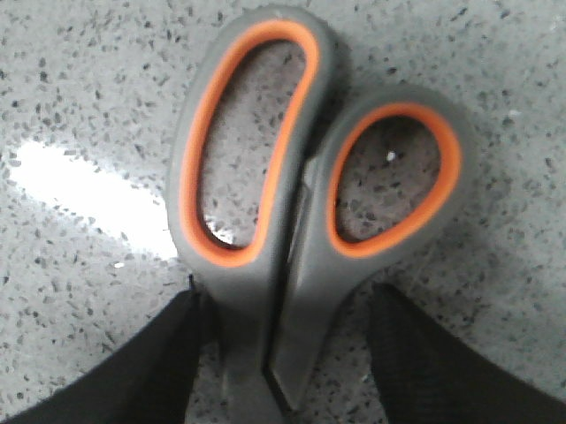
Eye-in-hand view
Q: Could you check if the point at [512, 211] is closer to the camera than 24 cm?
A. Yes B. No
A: A
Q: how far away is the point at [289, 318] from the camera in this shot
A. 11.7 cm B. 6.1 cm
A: A
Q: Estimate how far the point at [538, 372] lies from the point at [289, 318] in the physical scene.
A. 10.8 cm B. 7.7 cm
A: B
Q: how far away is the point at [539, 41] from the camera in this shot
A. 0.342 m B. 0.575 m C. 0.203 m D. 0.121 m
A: D
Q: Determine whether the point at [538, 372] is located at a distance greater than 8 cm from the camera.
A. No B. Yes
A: B
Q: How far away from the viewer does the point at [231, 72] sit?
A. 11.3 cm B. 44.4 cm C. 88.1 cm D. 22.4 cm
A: A
